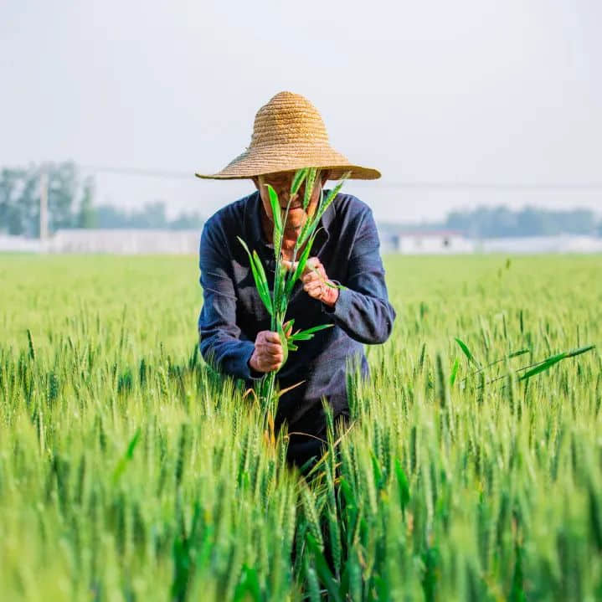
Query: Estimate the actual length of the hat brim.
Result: Roughly 0.43 m at its longest.
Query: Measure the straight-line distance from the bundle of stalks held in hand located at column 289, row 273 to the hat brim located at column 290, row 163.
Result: Straight line: 0.25 m.
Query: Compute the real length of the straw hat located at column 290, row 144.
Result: It comes to about 0.44 m.
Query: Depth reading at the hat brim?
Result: Maybe 2.86 m.
